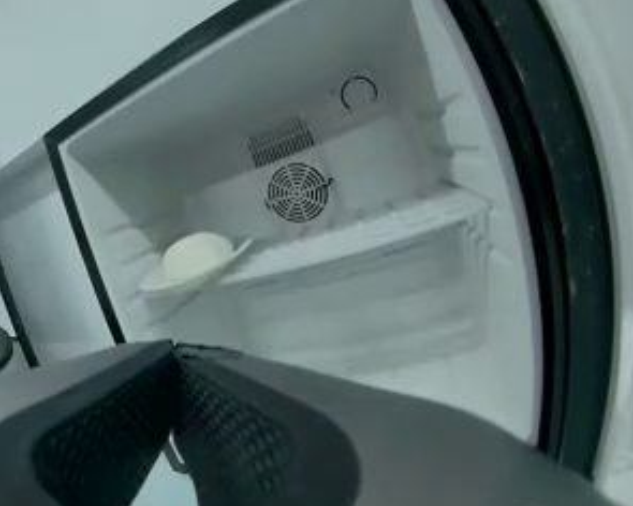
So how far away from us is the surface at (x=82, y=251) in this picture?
295 mm
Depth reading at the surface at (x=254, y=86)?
329 mm
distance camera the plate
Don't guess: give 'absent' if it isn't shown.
340 mm
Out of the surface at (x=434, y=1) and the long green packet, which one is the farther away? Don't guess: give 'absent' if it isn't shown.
absent
